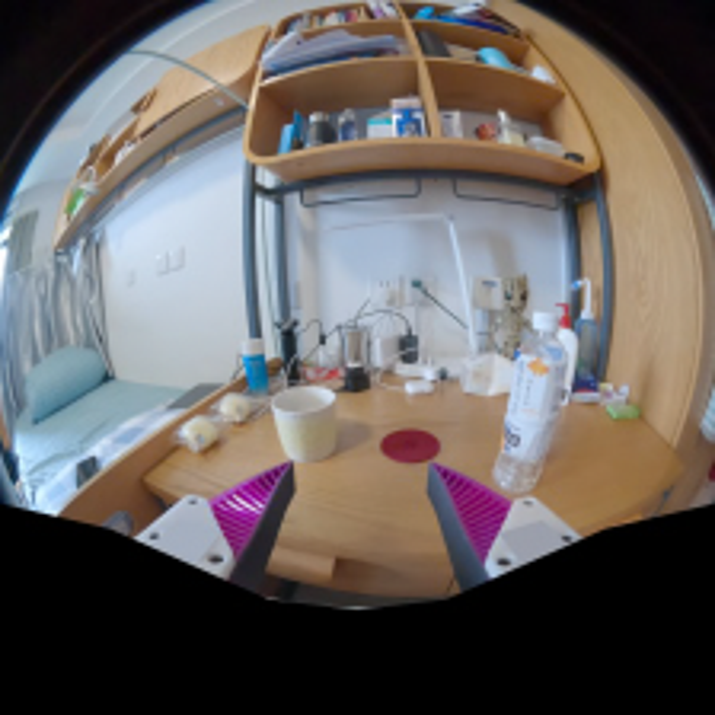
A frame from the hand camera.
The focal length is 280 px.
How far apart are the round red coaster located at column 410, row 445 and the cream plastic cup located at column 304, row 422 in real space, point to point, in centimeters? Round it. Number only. 16
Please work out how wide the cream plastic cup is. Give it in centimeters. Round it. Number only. 8
